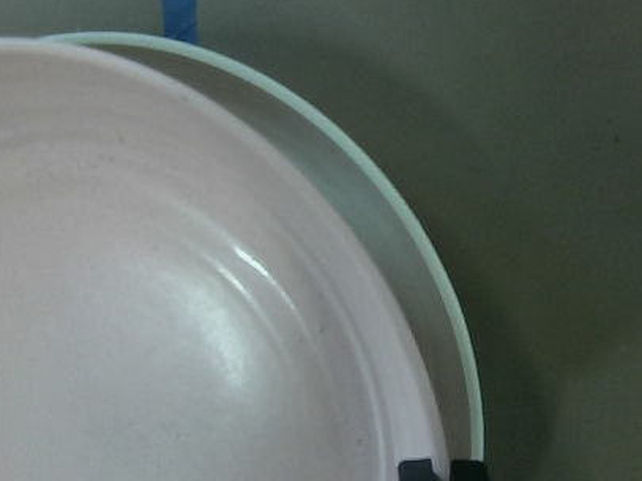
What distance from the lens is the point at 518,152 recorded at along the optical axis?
7.38 inches

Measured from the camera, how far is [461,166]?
19.2 cm

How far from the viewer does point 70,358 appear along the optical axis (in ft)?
0.633

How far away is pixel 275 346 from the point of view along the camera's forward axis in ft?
0.588

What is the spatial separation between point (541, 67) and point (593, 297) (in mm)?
61

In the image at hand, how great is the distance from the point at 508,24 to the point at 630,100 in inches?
1.42

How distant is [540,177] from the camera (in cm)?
18.7

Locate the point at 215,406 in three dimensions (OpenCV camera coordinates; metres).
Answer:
(-0.026, 0.041, 0.185)

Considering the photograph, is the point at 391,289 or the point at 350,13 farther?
the point at 350,13

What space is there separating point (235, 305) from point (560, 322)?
0.085 m

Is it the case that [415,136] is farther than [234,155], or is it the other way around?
[415,136]

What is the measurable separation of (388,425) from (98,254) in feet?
0.274

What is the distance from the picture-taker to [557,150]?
184 mm

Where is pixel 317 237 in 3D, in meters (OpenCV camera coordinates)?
(-0.001, -0.001, 0.169)

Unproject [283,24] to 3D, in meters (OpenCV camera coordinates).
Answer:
(-0.010, -0.059, 0.202)

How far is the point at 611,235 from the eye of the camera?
183mm

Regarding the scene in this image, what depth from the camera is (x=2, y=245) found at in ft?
0.641

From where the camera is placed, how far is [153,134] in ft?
0.579

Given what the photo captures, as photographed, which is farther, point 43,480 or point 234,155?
point 43,480

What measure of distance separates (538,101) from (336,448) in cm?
10.1

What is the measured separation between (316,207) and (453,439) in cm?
6.5
